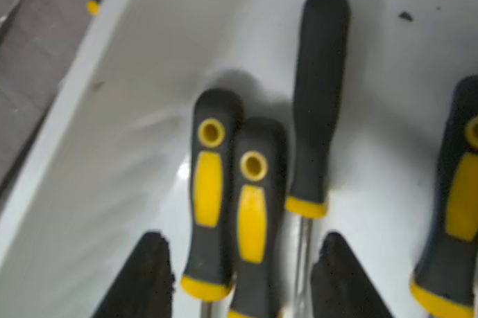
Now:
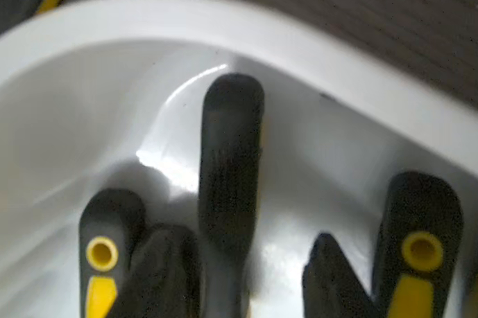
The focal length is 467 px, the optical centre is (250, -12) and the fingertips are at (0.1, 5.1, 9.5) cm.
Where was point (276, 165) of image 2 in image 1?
[355, 82]
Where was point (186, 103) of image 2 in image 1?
[281, 23]
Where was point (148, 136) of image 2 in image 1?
[248, 50]
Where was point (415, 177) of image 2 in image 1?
out of view
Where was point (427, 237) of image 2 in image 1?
out of view
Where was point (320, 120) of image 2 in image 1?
[396, 42]
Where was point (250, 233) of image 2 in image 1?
[334, 123]
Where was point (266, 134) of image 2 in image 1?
[351, 44]
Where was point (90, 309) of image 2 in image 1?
[198, 179]
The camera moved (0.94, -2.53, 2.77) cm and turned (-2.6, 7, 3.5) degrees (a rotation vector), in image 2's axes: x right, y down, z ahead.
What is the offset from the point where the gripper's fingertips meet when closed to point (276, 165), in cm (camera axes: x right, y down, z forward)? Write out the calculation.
Match in image 1: (355, 82)
Lens distortion: small
Without the rotation = (355, 82) rotated by (2.6, -7, -3.5) degrees = (301, 54)
Parallax in y = 54 - 165 = -111 px
Pixels from centre = 54 - (-12) = 66 px
Depth = (focal length · move down - pixels from centre · move ahead) / parallax = (467 · (-2.53) - 66 · 2.77) / (-111) = (-1181.51 - 182.82) / (-111) = -1364.33 / (-111) = 12.3 cm
Right of the camera ≈ 0.7 cm
Down from the camera ≈ 4.4 cm
From the fingertips = (right, down, depth) - fingertips = (0.7, 4.4, 12.3) - (0.1, 5.1, 9.5) = (0.6, -0.7, 2.8) cm
Between the fingers? no
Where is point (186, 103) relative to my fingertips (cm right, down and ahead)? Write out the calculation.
Match in image 1: (281, 23)
Lens distortion: small
Without the rotation = (281, 23) rotated by (2.6, -7, -3.5) degrees = (225, 2)
Parallax in y = 2 - 103 = -101 px
Pixels from centre = 2 - (-12) = 14 px
Depth = (focal length · move down - pixels from centre · move ahead) / parallax = (467 · (-2.53) - 14 · 2.77) / (-101) = (-1181.51 - 38.78) / (-101) = -1220.29 / (-101) = 12.1 cm
Right of the camera ≈ -1.7 cm
Down from the camera ≈ 2.8 cm
From the fingertips = (right, down, depth) - fingertips = (-1.7, 2.8, 12.1) - (0.1, 5.1, 9.5) = (-1.8, -2.3, 2.6) cm
Between the fingers? no
